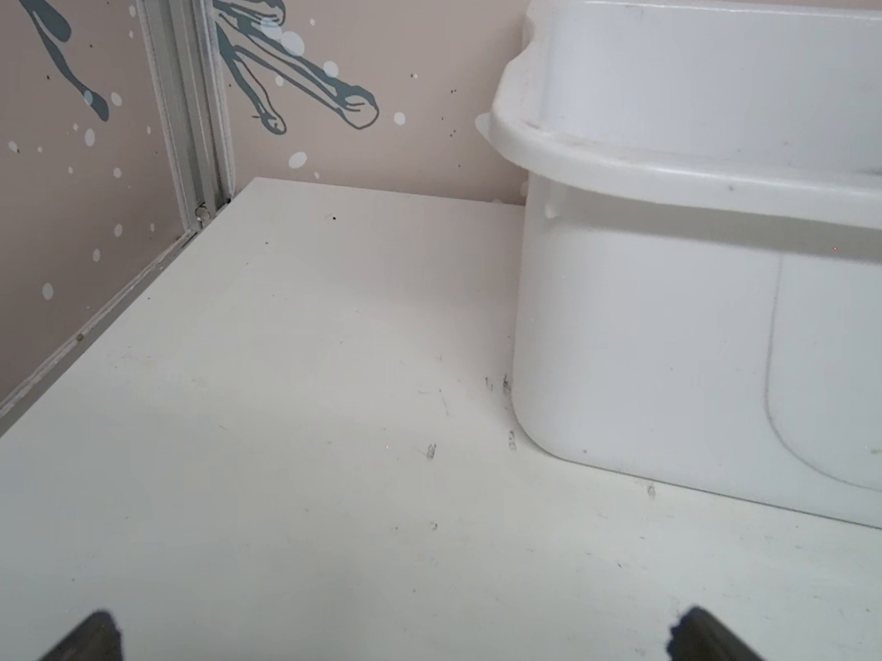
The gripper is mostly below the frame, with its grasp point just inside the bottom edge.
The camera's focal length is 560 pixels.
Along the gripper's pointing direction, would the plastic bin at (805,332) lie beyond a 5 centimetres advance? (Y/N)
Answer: Y.
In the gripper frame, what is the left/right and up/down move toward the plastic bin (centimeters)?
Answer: 12.5 centimetres right and 0.8 centimetres up.
